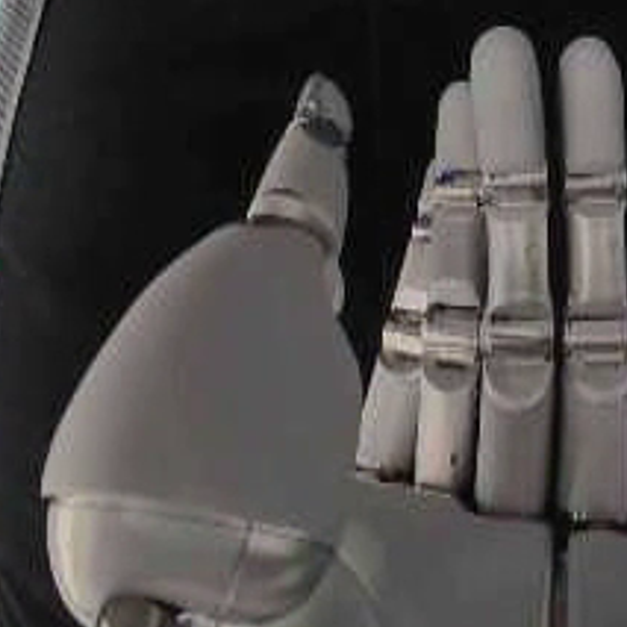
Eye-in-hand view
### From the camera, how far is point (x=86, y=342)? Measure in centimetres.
Looking through the camera, point (x=86, y=342) is about 86.9cm away.

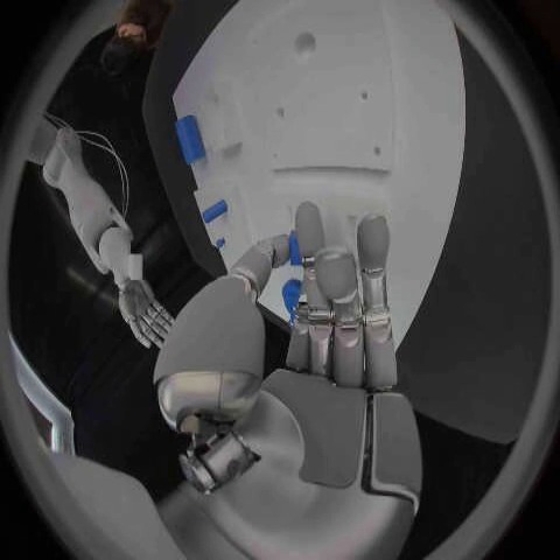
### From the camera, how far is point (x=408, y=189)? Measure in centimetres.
Looking through the camera, point (x=408, y=189) is about 8.4cm away.

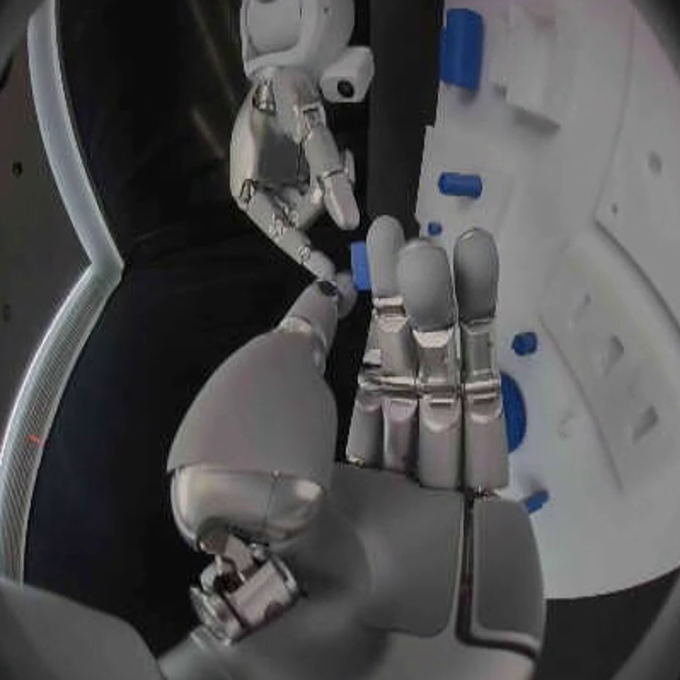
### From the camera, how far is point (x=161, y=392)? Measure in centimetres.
Looking through the camera, point (x=161, y=392) is about 75.8cm away.

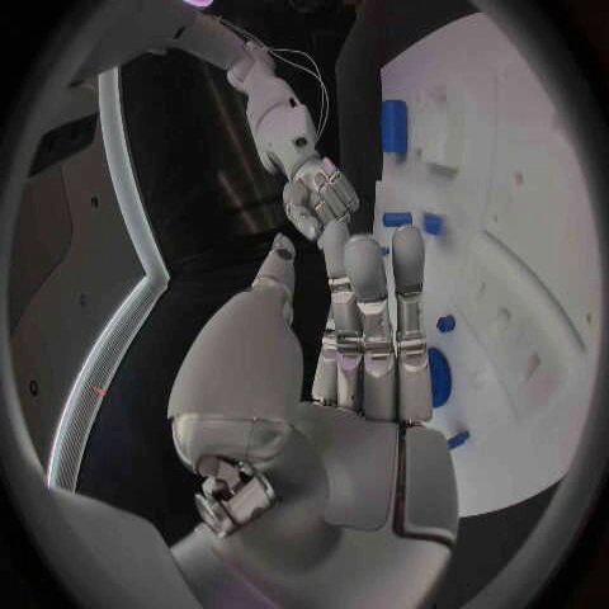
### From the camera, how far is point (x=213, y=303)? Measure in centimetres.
Looking through the camera, point (x=213, y=303) is about 114.2cm away.

